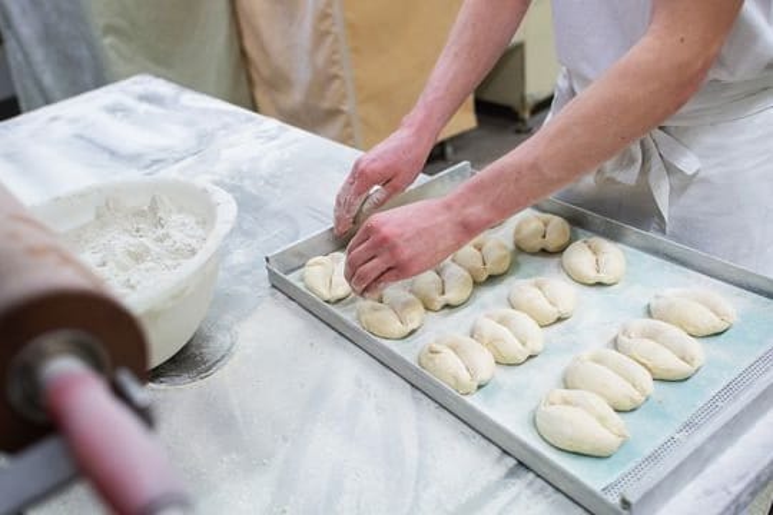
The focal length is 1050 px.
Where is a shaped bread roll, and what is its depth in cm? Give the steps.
Pixel: (660, 348)
Edges: (619, 332), (700, 365)
Span in pixels = √((700 - 619)² + (365 - 332)²) = 87 px
Actual span ≈ 10.3 cm
Distance = focal length · actual span / span in pixels = 1050 · 10.3 / 87 = 124.3 cm
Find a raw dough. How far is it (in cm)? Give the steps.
Pixel: (580, 422)
Edges: (537, 408), (626, 438)
Span in pixels = √((626 - 537)² + (438 - 408)²) = 94 px
Actual span ≈ 10.1 cm
Distance = focal length · actual span / span in pixels = 1050 · 10.1 / 94 = 112.8 cm
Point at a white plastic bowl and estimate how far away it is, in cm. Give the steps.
Pixel: (176, 286)
Edges: (112, 182), (202, 319)
Span in pixels = √((202 - 112)² + (319 - 182)²) = 164 px
Actual span ≈ 19.6 cm
Distance = focal length · actual span / span in pixels = 1050 · 19.6 / 164 = 125.5 cm
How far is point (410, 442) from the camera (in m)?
1.168
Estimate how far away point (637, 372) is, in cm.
119.5
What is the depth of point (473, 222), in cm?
132.5
